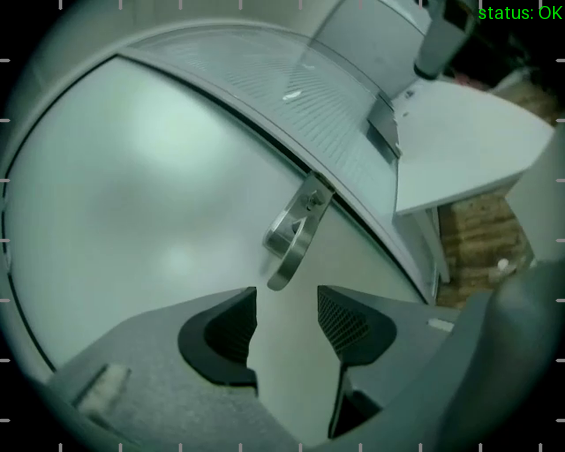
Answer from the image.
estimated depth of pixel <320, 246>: 25.9 cm
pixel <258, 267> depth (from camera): 20.3 cm
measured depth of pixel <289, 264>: 15.0 cm
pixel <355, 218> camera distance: 31.0 cm
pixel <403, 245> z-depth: 35.2 cm
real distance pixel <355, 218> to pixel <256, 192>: 24.5 cm
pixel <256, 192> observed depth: 22.9 cm
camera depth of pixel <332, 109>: 40.8 cm
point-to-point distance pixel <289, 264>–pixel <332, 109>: 58.8 cm
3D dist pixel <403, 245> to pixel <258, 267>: 46.1 cm
